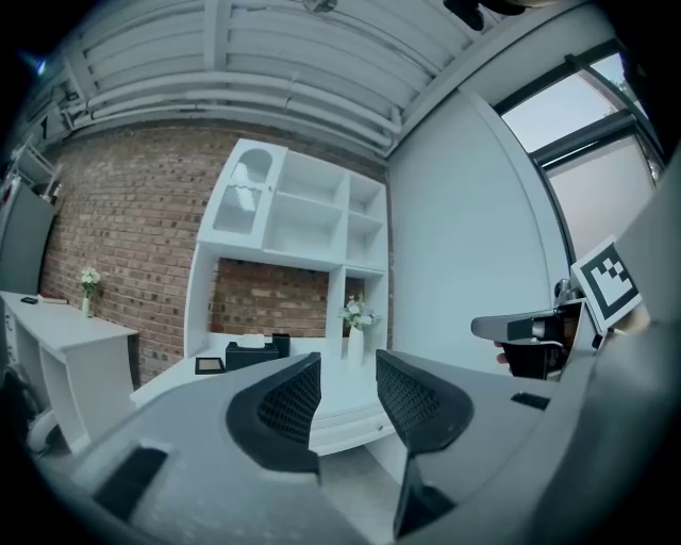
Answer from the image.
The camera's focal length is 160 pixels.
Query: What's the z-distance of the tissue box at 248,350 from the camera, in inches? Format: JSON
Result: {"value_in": 20.3}
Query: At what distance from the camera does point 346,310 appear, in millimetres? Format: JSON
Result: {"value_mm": 696}
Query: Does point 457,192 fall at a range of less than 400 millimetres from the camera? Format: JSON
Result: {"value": false}
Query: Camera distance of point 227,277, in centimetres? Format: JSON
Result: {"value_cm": 83.4}
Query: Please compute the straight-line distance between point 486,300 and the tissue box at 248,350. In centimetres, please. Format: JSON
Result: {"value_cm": 108.9}
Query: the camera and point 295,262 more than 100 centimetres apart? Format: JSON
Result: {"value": false}
